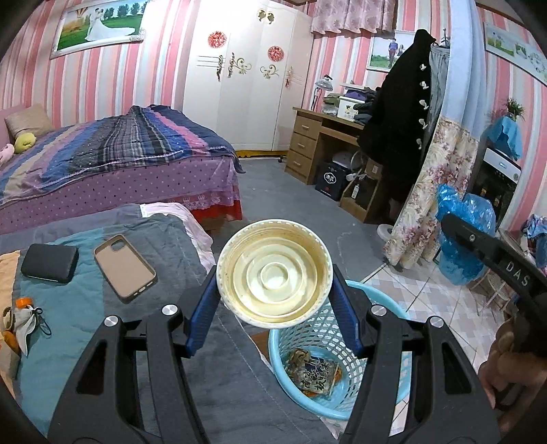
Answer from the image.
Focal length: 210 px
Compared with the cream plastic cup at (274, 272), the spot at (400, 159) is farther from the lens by 1.02 meters.
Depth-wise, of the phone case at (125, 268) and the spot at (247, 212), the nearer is the phone case at (125, 268).
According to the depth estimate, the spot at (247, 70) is 1.94 meters from the camera.
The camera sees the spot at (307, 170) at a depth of 2.08 meters.
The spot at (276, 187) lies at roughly 1.93 meters from the camera.
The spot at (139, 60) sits 1.60 meters from the camera.
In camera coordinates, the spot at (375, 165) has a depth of 1.46 meters.
